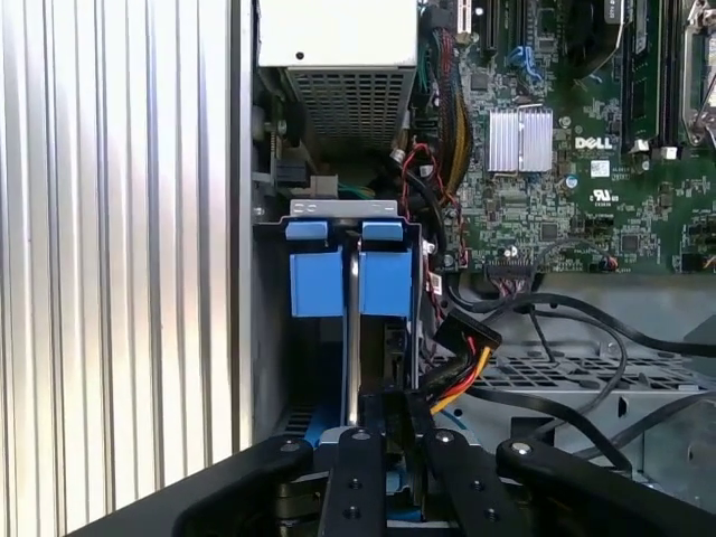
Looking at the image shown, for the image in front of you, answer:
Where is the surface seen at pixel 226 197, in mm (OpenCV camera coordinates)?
(-100, -59, 340)

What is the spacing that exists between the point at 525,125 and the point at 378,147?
107 mm

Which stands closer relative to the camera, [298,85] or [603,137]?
[298,85]

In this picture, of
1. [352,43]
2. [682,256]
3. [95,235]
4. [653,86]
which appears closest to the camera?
[352,43]

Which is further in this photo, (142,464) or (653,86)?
(142,464)

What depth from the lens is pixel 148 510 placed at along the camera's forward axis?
0.08m

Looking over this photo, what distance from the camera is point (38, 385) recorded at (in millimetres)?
343

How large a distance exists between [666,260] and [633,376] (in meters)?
0.10

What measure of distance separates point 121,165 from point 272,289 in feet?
0.69

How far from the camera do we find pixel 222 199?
34.1 centimetres

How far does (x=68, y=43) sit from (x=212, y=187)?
0.16 metres

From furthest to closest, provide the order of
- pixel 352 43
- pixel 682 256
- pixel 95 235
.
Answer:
pixel 95 235, pixel 682 256, pixel 352 43

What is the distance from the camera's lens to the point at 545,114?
12.10 inches

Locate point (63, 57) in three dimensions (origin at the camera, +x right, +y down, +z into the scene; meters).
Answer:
(-0.227, -0.167, 0.338)

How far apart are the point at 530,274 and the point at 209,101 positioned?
0.27 metres

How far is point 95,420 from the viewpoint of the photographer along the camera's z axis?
0.34m

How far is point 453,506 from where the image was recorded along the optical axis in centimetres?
7.9

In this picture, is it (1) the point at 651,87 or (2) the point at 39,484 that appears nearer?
(1) the point at 651,87

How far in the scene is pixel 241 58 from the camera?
0.17 meters

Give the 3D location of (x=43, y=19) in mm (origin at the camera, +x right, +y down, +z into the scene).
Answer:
(-241, -196, 337)

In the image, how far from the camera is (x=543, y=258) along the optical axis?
0.32 metres

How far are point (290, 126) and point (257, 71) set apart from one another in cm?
3.4

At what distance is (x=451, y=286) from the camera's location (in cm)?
32.2
